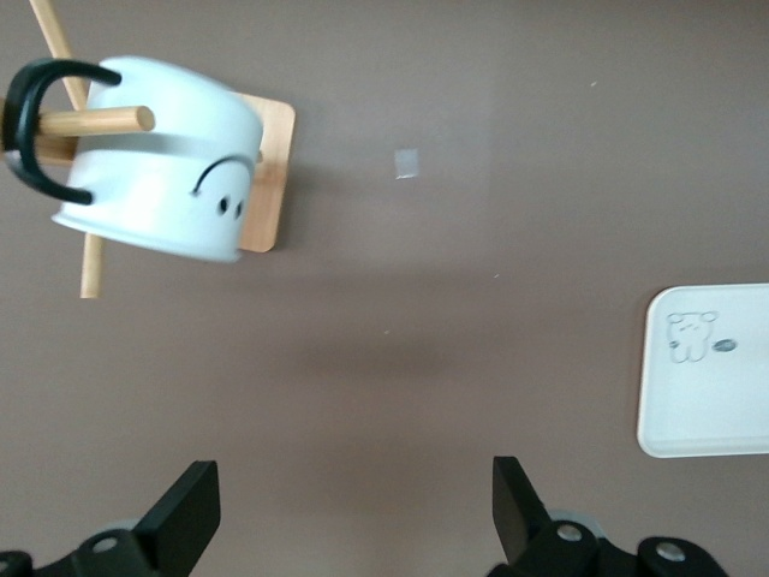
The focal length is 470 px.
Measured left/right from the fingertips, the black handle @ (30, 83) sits 5.3 inches to the left.
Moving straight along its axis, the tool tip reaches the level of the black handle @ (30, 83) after 1.4 inches.
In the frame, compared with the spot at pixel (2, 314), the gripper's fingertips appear lower.
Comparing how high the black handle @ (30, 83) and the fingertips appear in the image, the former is higher.
